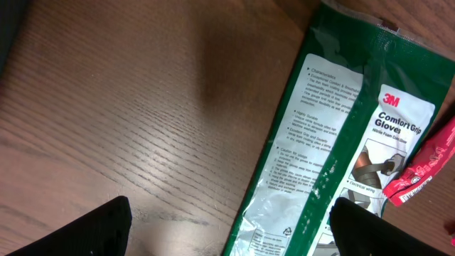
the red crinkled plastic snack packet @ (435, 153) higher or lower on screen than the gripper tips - higher
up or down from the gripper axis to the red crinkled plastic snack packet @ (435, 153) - down
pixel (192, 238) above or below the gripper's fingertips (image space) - below
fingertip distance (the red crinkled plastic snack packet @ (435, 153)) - 0.212 m
